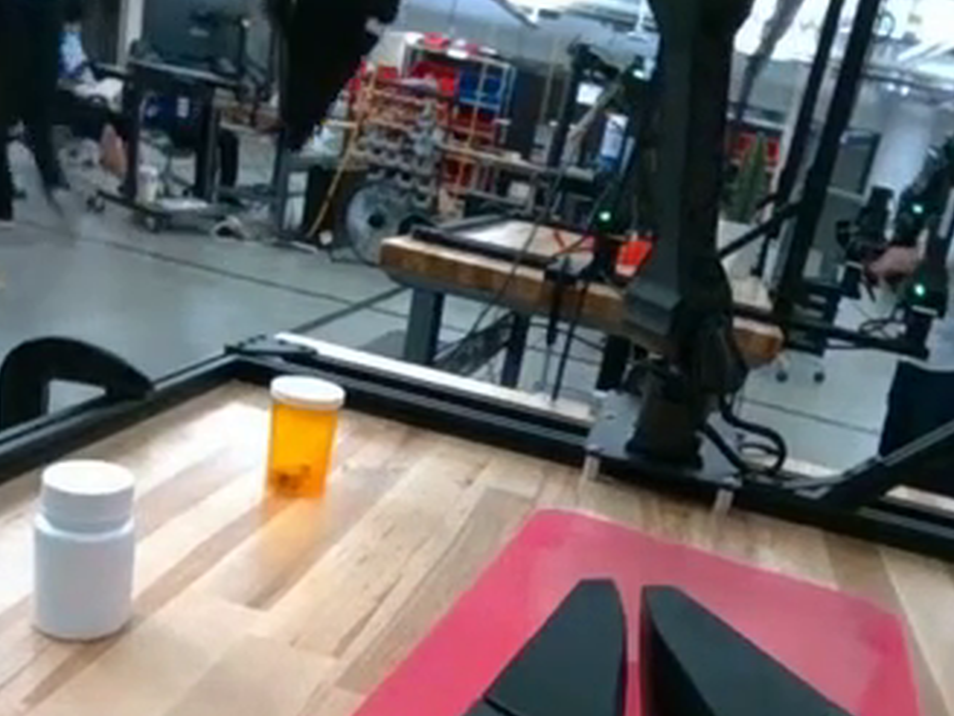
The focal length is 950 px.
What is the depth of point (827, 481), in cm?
76.4
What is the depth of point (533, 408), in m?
0.81
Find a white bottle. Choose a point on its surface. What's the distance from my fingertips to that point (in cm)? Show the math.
Where the fingertips would meet: at (641, 637), depth ≈ 11.0 cm
White bottle: at (85, 519), depth ≈ 39.2 cm
Ahead = object depth - fingertip depth = 39.2 - 11.0 = 28.2 cm
Right of the fingertips ≈ -20.6 cm
Down from the fingertips ≈ 0.1 cm
Straight-line distance = sqrt(ahead^2 + right^2 + down^2) = sqrt(28.2^2 + (-20.6)^2 + 0.1^2) = 34.9 cm
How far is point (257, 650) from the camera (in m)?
0.43
